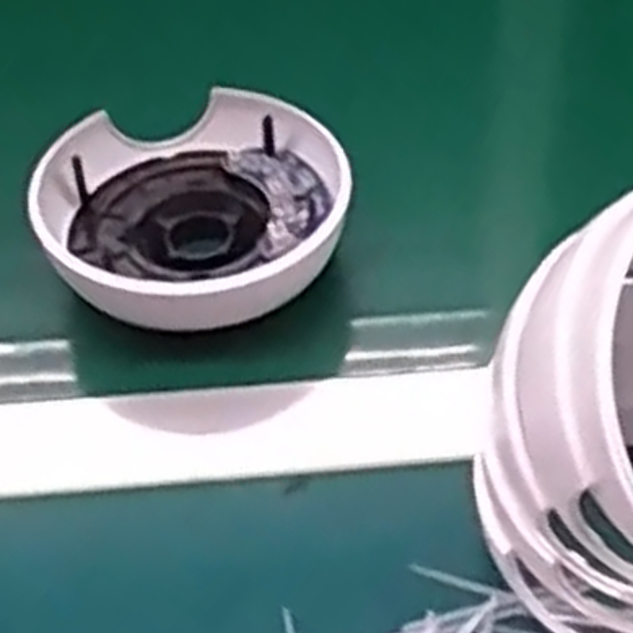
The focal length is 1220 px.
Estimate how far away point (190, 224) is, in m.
0.457
